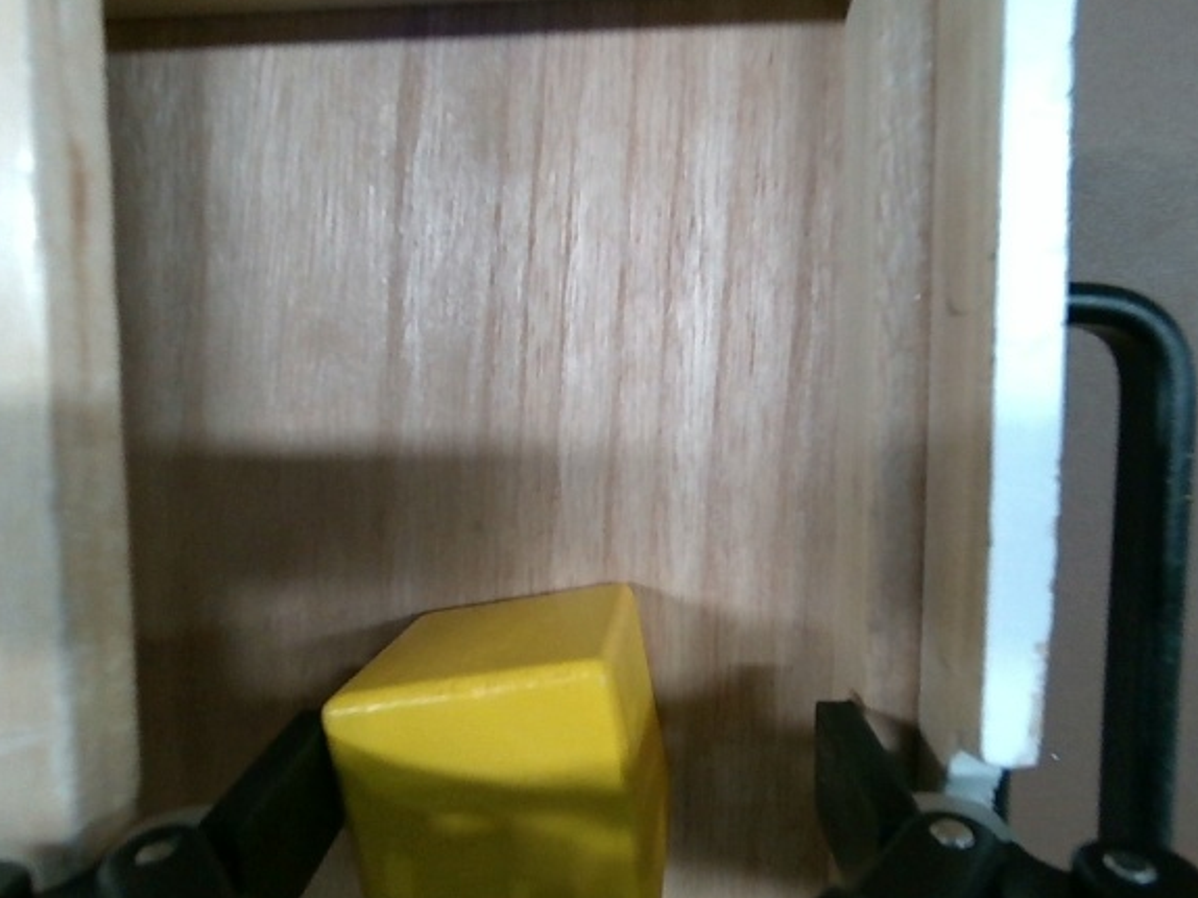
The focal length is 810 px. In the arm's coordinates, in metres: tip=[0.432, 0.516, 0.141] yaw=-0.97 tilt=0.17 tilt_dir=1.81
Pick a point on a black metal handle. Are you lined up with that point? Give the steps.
Black metal handle: pixel (1142, 548)
Where the gripper would land: (580, 717)
Offset right in the picture ≈ 0.100 m
Offset up in the picture ≈ 0.039 m
Picture right, in the arm's axes = (cos(yaw), sin(yaw)) = (cos(-0.97), sin(-0.97)) = (0.565, -0.825)
Picture up, in the arm's axes = (-sin(yaw), cos(yaw)) = (0.825, 0.565)
Move = offset right × picture right + offset up × picture up = 0.100 × (0.565, -0.825) + 0.039 × (0.825, 0.565) = (0.089, -0.060) m
Target = tip + move = (0.432, 0.516) + (0.089, -0.060) = (0.521, 0.456) m
Distance to move = √(0.089² + (-0.060)²) = 0.107 m
Lined up (within 0.02 m)? 0.107 ≥ 0.02, so no
